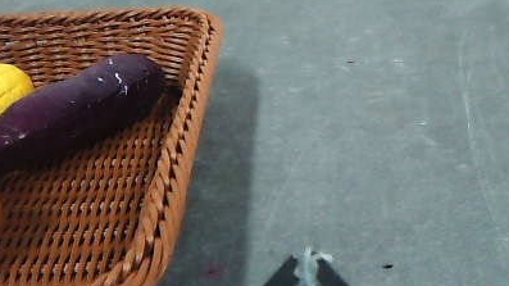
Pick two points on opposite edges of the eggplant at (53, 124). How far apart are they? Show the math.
Actual span ~ 3.9 cm
Edge pixels: (37, 89), (66, 153)
Span in the image = sqrt((66 - 37)**2 + (153 - 89)**2) = 70 px
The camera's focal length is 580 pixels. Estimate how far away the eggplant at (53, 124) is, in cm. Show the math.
Distance = focal length * actual span / span in the image = 580 * 3.9 / 70 = 32.3 cm
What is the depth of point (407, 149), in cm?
38.1
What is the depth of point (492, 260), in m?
0.294
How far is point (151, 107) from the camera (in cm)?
38.8
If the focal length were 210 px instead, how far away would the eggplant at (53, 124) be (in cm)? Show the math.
Distance = focal length * actual span / span in the image = 210 * 3.9 / 70 = 11.7 cm
